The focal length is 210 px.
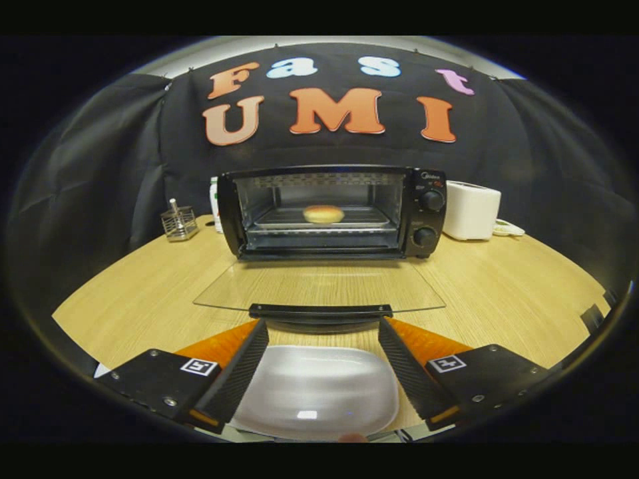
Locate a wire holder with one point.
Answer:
(179, 223)

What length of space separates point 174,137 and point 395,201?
1.137m

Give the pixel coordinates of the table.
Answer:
(523, 293)

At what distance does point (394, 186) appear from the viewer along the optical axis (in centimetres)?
32.5

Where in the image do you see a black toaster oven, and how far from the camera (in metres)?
[426, 218], 0.292 metres

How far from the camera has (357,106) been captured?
0.737 meters

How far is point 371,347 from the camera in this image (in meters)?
0.186

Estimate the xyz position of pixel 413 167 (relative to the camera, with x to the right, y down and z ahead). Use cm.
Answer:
(13.3, -11.8, 27.0)

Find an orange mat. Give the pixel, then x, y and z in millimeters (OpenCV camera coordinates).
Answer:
(217, 346), at (-58, 69, 96)

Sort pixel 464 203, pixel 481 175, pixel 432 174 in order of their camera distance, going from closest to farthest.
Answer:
1. pixel 432 174
2. pixel 464 203
3. pixel 481 175

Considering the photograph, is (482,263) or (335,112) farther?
(335,112)

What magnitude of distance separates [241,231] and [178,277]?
0.163 meters

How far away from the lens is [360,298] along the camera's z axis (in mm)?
263

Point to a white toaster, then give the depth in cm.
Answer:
(471, 210), 38.4 cm

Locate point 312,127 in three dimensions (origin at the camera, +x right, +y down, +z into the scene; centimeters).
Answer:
(-3.2, -54.5, 79.0)

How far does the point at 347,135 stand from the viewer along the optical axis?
2.606ft

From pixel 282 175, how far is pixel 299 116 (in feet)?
2.277

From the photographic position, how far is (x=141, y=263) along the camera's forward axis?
1.259 ft

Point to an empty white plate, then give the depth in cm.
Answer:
(317, 392), 13.0 cm

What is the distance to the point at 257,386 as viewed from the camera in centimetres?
13.4

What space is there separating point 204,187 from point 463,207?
1063 millimetres

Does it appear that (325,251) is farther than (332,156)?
No

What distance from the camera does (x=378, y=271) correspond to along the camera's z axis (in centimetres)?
32.9
